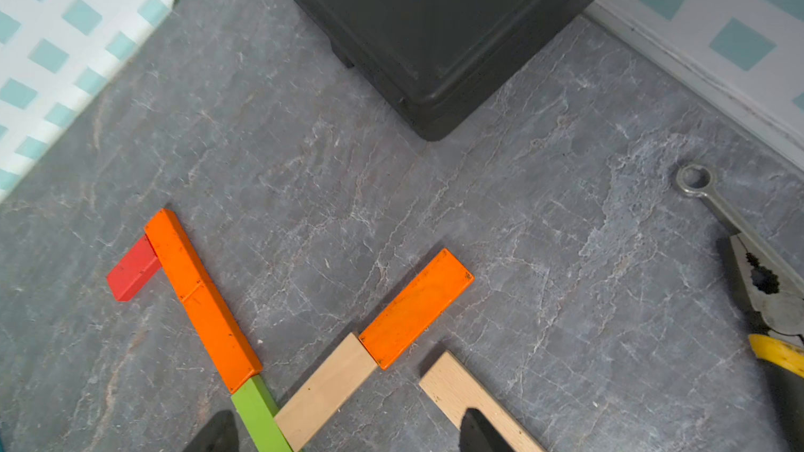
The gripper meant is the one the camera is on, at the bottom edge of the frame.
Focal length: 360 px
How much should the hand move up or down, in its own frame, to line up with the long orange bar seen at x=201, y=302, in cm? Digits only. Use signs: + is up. -10.4
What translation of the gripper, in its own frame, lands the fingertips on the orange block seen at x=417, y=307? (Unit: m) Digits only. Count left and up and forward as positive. (-0.047, -0.069, 0.146)
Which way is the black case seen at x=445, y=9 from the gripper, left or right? right
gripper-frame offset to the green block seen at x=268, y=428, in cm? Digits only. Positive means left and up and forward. (6.6, -16.4, 12.4)
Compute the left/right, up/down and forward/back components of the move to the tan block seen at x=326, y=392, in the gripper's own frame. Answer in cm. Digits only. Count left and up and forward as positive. (2.0, -13.0, 12.7)
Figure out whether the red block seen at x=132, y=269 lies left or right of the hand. left
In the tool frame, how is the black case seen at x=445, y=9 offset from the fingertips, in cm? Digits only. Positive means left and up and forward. (-6.1, 10.7, 21.2)
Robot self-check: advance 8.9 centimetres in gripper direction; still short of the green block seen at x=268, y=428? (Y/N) Y
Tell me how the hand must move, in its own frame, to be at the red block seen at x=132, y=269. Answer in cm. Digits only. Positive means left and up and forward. (21.8, -9.8, 23.8)
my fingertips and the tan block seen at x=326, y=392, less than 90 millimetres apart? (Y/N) N
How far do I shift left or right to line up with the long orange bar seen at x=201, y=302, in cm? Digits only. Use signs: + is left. 13.5
